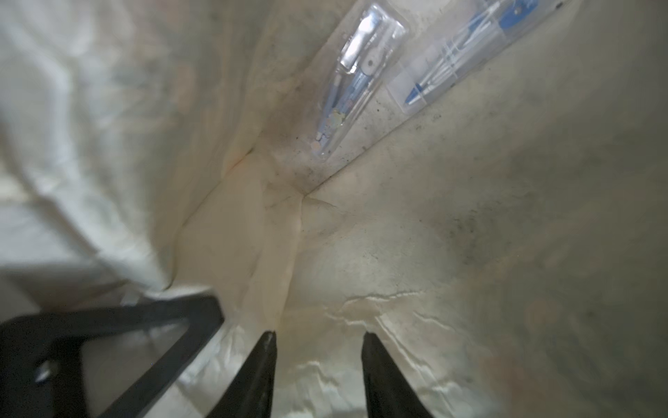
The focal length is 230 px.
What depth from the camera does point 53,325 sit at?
9.5 centimetres

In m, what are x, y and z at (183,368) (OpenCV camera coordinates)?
(-0.067, 0.071, 0.111)

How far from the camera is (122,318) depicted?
10.8 cm

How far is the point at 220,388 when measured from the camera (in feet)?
0.392

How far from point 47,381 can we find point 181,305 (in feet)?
0.154

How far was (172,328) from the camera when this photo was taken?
117 mm

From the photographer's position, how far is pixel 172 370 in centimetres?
10.8

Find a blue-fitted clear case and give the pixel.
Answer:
(466,54)

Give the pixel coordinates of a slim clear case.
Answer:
(358, 84)

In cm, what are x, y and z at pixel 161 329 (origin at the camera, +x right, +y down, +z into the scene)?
(-8.0, 5.5, 11.5)

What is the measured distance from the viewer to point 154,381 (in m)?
0.104

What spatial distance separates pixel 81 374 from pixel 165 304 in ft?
0.121

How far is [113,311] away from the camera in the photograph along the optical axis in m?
0.107

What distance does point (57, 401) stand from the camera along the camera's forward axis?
0.290 ft
